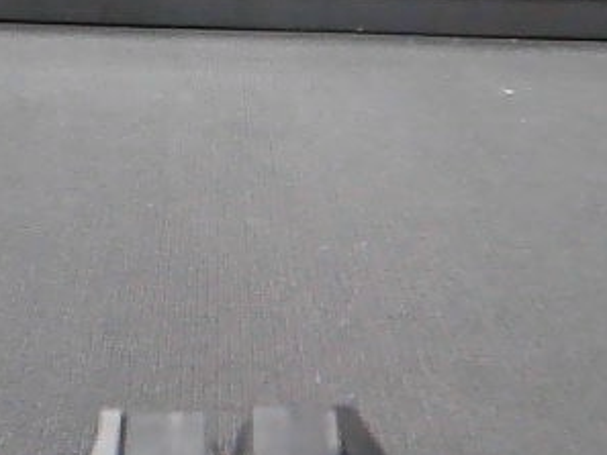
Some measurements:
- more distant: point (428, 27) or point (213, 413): Point (428, 27).
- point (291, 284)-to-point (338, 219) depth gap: 8 cm.
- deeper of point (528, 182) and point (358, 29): Point (358, 29).
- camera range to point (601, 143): 72 cm.
